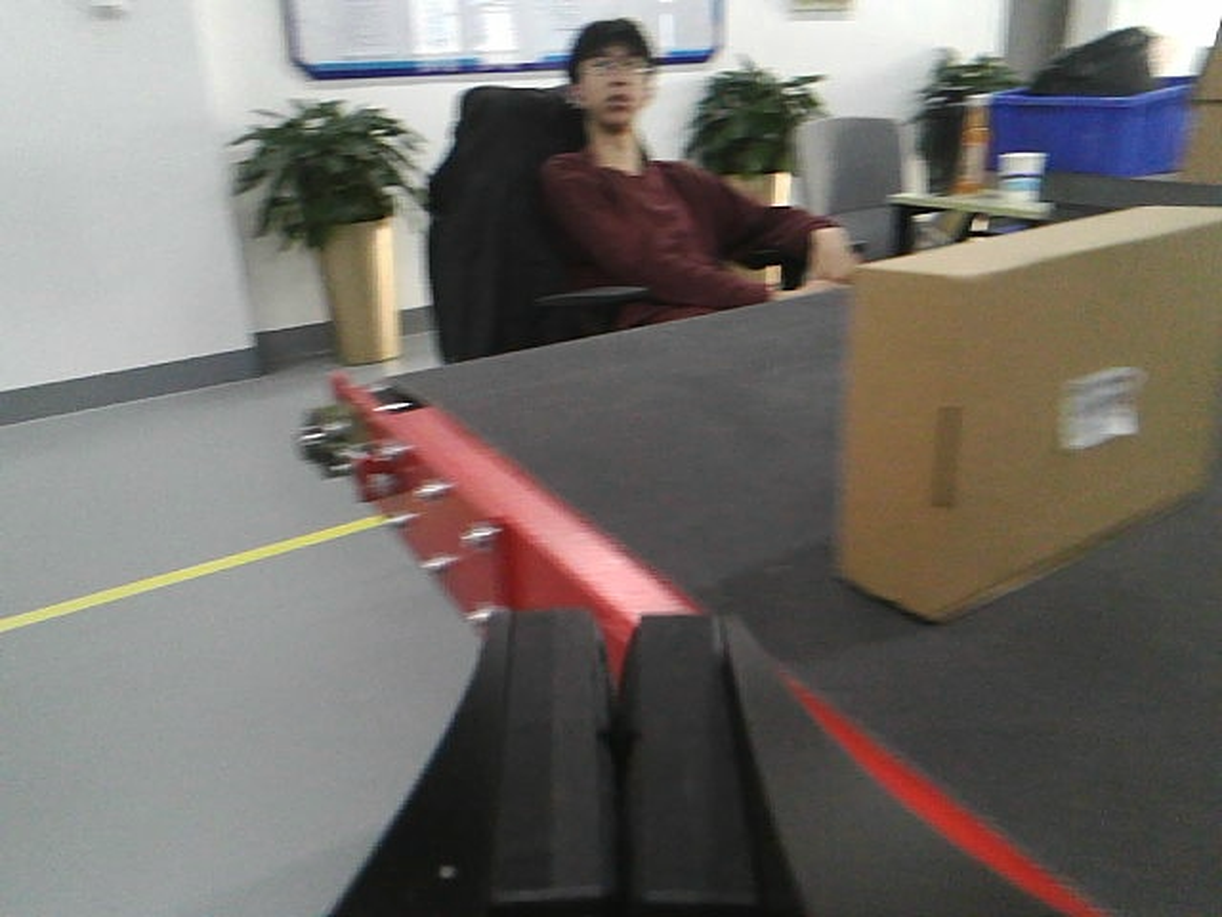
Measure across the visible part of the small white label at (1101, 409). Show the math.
True span ≈ 4.1 cm
Edge pixels: (1101, 371), (1101, 444)
Span in the image = 444 - 371 = 73 px
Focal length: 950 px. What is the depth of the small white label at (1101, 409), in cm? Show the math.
Depth = focal length * true span / span in the image = 950 * 4.1 / 73 = 53.4 cm
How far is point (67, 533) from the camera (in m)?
2.389
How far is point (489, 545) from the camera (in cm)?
62.7
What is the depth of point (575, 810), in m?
0.085
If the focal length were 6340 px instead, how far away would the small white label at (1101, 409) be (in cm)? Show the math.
Depth = focal length * true span / span in the image = 6340 * 4.1 / 73 = 356.1 cm
